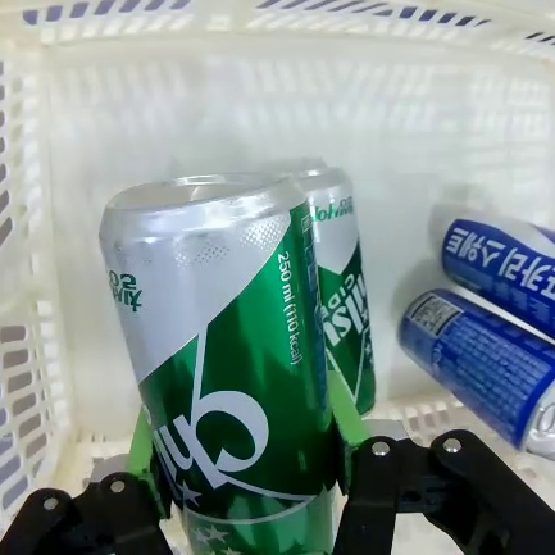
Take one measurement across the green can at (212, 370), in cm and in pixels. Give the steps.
Real size ~ 4.6 cm
Edges: (138, 381), (324, 356)
Size in pixels = sqrt((324 - 138)**2 + (381 - 356)**2) = 188 px
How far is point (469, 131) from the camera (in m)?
0.261
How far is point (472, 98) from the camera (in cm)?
25.5
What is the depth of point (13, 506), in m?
0.161
